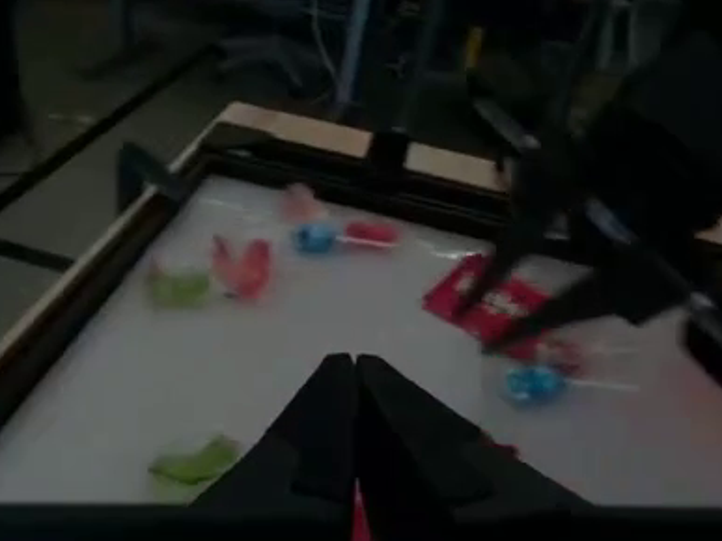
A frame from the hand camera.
Of the two, point [540, 196] and point [77, 81], which is closest to the camera?
Point [540, 196] is nearer.

Which is nearest the camera out of point [47, 370] and point [125, 73]?
Point [47, 370], I think.

How far apart, point to point, are point [114, 485] and point [125, 73] (mm)?
Looks like 2847 millimetres.

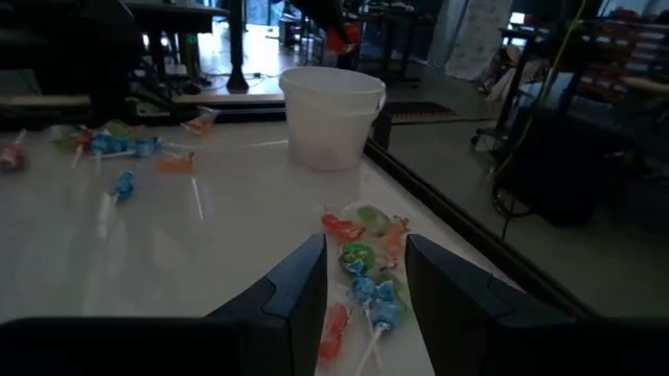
Of the two, point [624, 295] and point [238, 146], which is closest to the camera?
Point [238, 146] is nearer.

Which is nearest the camera out of point [343, 174] and point [618, 148]?
Point [343, 174], I think.

How far apart, point to point, are point [238, 146] and point [619, 47] (mm)?
Looks like 2793 millimetres.

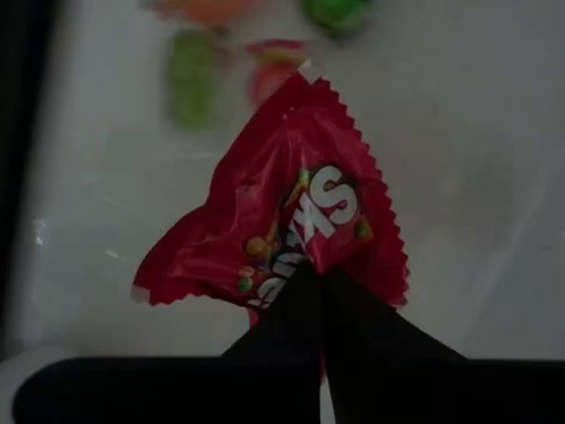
Of the two, point [396, 272] and point [563, 67], which is closest to the camera?
Point [396, 272] is nearer.

Which is nearest the camera out of point [366, 151] and point [4, 169]?
Point [366, 151], I think.

How far apart, point to point, are point [292, 47] and point [147, 91] (mm)?
Looks like 80 millimetres.

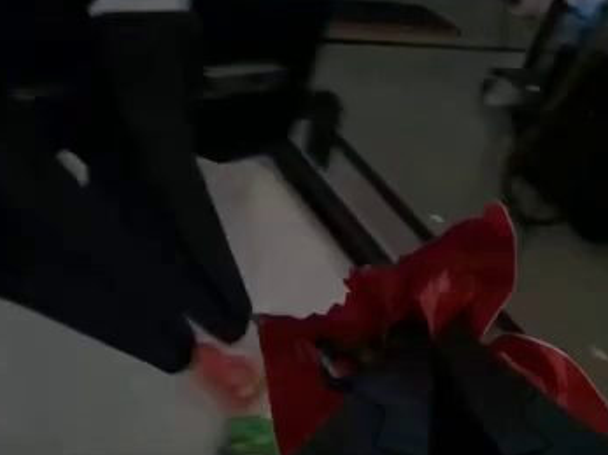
Of the two, point [605, 361] and point [530, 7], which is closest to the camera?
Point [605, 361] is nearer.

Which is nearest the camera out of point [67, 441] and point [193, 81]?
Point [193, 81], I think.

How far apart, point to point, are point [605, 361] and point [389, 301] (mm)?
Looks like 1792 millimetres.

